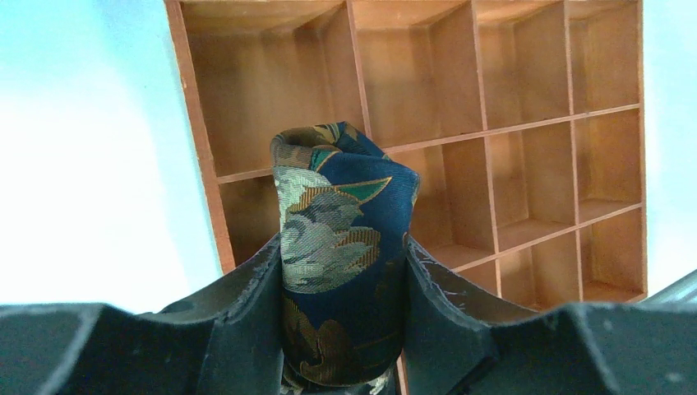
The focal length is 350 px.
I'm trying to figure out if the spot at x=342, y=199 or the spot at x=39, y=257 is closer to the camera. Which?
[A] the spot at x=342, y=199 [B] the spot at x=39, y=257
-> A
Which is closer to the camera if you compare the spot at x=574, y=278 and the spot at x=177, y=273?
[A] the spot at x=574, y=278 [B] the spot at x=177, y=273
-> B
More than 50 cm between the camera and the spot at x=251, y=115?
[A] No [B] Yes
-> A
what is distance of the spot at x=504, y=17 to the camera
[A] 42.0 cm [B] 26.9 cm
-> B
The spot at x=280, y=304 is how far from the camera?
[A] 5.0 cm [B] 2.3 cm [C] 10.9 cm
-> C
